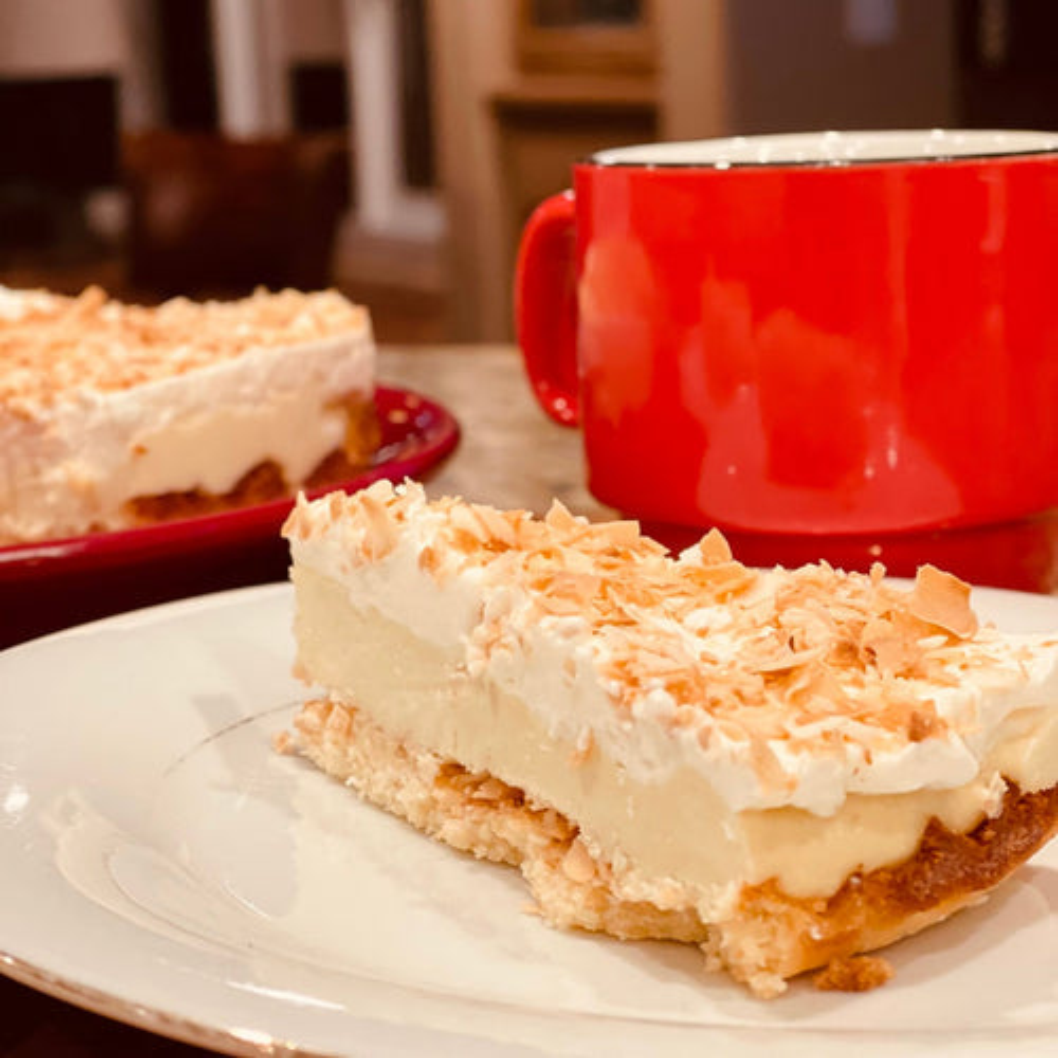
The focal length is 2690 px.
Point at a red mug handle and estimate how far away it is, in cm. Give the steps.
Pixel: (549, 307)
Opposite edges: (546, 199), (557, 422)
Span in pixels = √((557 - 546)² + (422 - 199)²) = 223 px
Actual span ≈ 5.0 cm
Distance = focal length · actual span / span in pixels = 2690 · 5.0 / 223 = 60.3 cm
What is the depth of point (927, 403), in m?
0.53
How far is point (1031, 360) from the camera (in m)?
0.53
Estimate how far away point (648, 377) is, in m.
0.55
